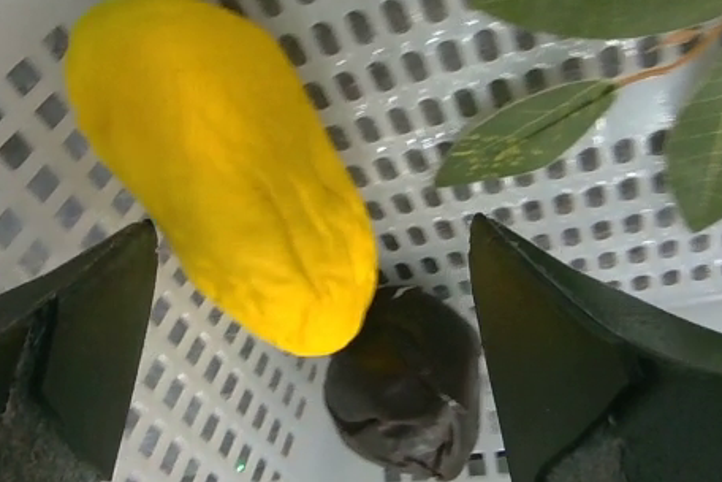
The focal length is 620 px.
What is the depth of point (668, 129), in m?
0.170
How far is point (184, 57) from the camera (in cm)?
12.5
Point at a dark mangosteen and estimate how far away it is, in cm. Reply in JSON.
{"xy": [407, 386], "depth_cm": 18.8}
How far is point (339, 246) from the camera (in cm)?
16.5
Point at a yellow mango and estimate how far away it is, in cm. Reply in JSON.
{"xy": [222, 172], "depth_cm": 13.3}
